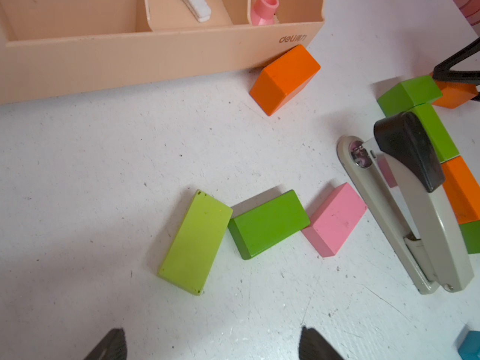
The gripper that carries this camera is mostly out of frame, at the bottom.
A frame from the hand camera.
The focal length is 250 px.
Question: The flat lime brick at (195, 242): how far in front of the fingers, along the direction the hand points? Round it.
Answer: 7 cm.

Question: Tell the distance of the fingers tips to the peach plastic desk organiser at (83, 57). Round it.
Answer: 16 cm.

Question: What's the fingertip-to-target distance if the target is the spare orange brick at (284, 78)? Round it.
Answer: 20 cm.

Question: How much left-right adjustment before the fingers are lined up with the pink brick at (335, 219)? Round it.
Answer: Right 10 cm.

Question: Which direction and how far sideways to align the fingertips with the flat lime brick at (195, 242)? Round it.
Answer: Left 1 cm.

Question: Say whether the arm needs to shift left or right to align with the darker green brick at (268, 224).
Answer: Right.

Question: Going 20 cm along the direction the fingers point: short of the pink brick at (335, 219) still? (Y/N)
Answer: N.

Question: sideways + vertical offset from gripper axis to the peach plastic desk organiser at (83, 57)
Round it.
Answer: Left 8 cm and up 9 cm.

